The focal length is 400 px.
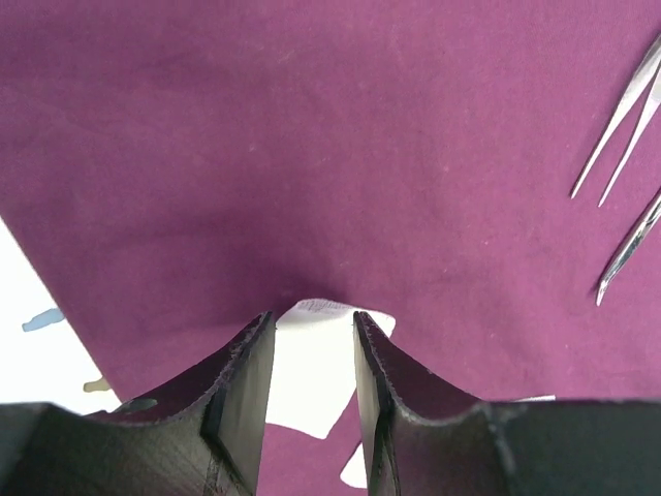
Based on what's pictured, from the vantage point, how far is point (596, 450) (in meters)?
0.032

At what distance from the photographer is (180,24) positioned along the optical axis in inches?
4.38

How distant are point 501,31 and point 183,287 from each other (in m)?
0.138

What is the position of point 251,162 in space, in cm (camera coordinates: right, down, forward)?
(-2.8, -2.9, 13.1)

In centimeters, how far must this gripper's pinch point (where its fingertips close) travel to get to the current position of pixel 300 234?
3.1

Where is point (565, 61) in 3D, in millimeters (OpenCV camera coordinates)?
(78, -65, 136)

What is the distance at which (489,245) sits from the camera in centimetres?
16.2

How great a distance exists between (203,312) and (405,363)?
85mm

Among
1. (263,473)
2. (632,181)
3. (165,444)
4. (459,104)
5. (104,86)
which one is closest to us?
(165,444)

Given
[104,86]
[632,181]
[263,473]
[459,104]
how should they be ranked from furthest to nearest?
[263,473], [632,181], [459,104], [104,86]

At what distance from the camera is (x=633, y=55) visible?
140mm

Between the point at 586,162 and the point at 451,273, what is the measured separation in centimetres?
6.7

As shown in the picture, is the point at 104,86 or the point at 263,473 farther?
the point at 263,473

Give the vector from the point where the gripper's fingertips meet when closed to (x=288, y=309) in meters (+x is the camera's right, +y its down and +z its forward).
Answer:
(-0.011, -0.002, 0.009)

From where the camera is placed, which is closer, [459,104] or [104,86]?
[104,86]

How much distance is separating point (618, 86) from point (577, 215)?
50 mm

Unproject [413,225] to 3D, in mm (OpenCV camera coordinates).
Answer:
(29, -10, 152)

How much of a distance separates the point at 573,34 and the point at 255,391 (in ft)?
0.494

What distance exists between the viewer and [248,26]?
0.115 m

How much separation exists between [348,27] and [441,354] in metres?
0.138

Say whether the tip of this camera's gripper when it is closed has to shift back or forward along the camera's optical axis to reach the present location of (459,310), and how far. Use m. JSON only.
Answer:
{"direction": "forward", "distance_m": 0.026}

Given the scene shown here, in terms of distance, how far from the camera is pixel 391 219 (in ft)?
0.490

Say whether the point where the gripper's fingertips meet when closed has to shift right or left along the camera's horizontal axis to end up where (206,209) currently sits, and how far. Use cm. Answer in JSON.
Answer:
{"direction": "left", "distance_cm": 3.6}

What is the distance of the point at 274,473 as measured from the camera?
19.3 centimetres

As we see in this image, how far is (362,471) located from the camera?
20.4cm

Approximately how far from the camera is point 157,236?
135 millimetres

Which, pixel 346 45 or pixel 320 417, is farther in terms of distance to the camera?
pixel 320 417
